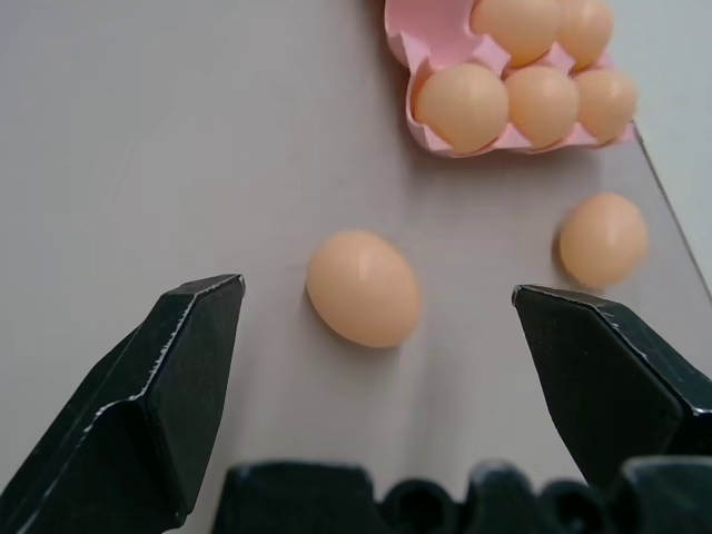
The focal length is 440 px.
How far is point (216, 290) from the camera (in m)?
0.084
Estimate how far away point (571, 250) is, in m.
0.208
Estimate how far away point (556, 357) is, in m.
0.085
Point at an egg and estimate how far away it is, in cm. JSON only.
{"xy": [461, 100], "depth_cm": 18.6}
